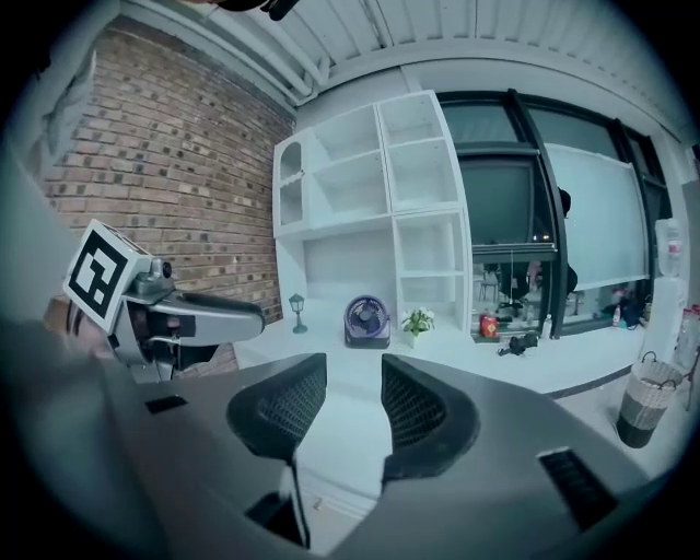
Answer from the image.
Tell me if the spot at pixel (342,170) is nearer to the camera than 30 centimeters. nope
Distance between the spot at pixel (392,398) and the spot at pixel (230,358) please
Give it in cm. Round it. 103 centimeters
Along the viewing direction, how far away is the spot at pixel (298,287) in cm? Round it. 111 centimeters
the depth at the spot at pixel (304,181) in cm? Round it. 81 centimeters
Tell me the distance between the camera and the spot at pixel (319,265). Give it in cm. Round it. 118 centimeters
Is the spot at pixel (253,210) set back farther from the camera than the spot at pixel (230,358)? yep
